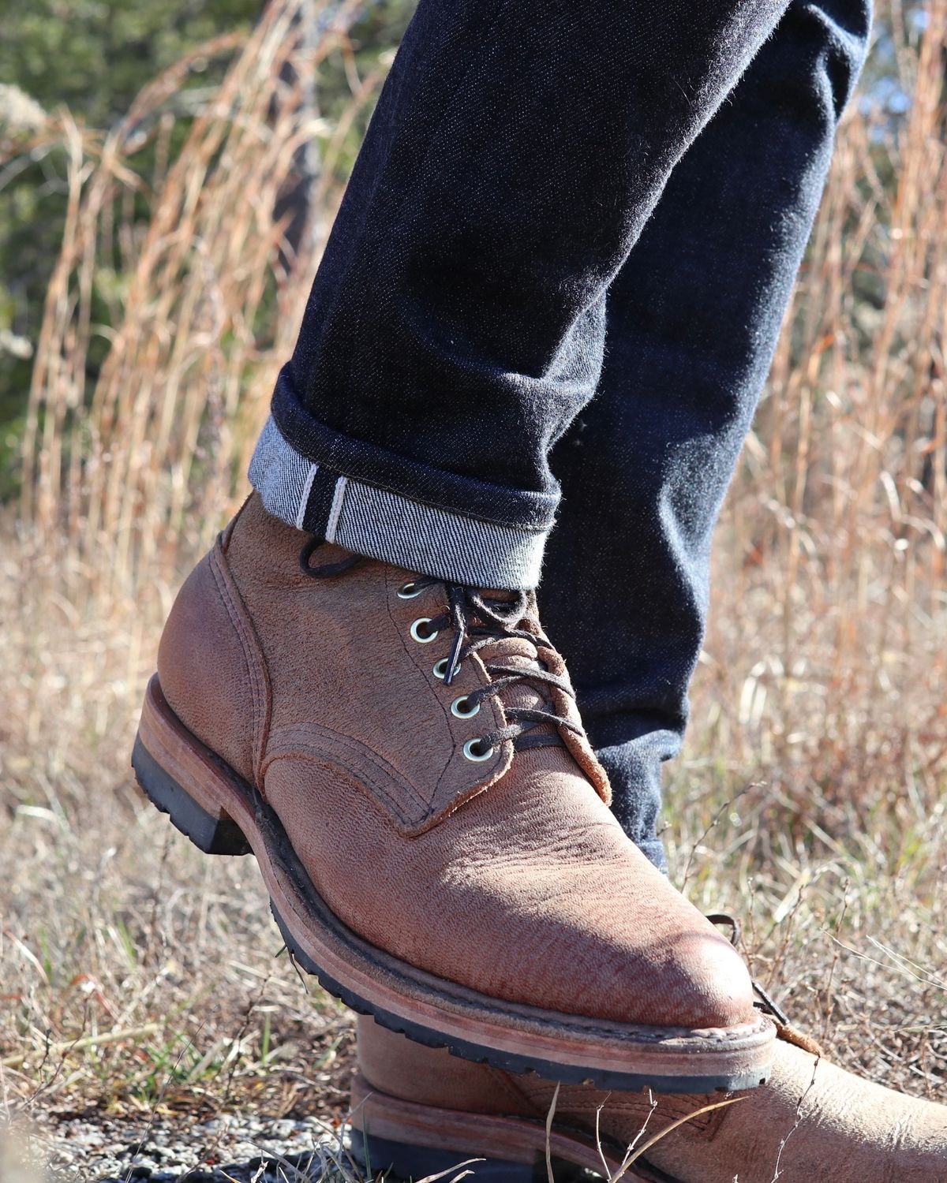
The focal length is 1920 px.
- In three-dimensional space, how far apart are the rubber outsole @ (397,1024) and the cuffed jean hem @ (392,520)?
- It's about 20.4 centimetres.
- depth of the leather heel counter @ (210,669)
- 87.2 centimetres from the camera.
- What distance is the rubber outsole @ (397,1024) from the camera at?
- It's roughly 75.5 centimetres from the lens.
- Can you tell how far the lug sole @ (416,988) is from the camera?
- The camera is 75.7 centimetres from the lug sole @ (416,988).
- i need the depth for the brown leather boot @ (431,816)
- I'd estimate 77.8 centimetres.
